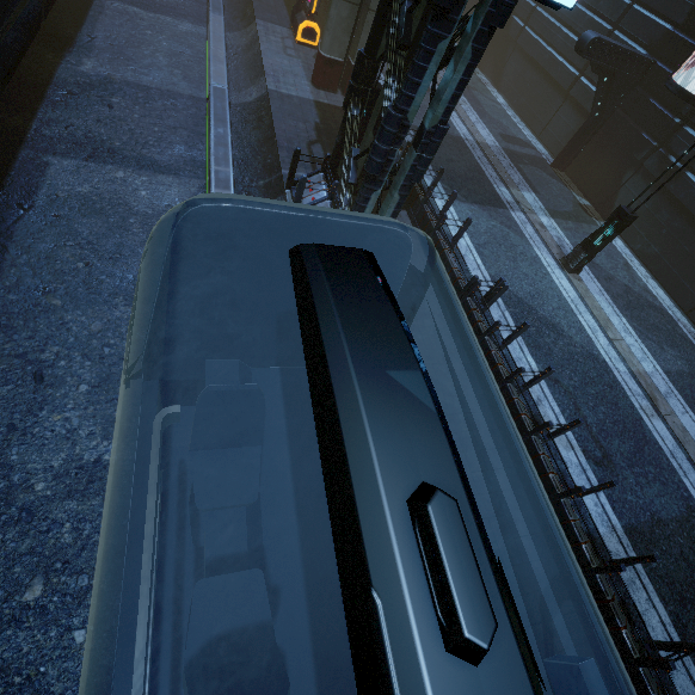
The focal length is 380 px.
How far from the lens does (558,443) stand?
8.97 metres

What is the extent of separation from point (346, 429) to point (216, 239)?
201cm

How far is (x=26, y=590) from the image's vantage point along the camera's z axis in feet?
18.2

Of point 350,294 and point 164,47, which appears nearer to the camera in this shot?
point 350,294

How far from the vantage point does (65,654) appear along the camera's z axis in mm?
5354

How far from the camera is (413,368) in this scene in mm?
1854

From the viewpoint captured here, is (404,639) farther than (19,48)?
No

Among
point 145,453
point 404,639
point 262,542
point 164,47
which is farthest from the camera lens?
point 164,47

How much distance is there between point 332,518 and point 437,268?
10010 mm

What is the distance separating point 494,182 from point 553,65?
31.6 feet

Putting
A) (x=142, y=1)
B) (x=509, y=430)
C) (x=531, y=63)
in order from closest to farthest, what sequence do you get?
(x=509, y=430)
(x=142, y=1)
(x=531, y=63)

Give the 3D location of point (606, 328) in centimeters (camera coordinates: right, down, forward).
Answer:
(816, -61, 1224)

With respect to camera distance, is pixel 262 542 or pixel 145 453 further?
pixel 145 453

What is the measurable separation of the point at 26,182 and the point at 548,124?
74.6ft

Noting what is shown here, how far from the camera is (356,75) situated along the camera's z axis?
8.84 metres

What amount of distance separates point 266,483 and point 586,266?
15013mm

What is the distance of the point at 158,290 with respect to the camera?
10.6 ft

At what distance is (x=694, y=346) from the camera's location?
13.5m

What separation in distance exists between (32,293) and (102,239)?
2079 millimetres

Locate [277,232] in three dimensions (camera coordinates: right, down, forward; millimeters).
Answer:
(-552, -907, 2953)

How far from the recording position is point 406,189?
8.79 metres

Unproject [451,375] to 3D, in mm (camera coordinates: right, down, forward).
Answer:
(2434, 644, 9041)

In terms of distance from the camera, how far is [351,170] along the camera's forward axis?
929cm
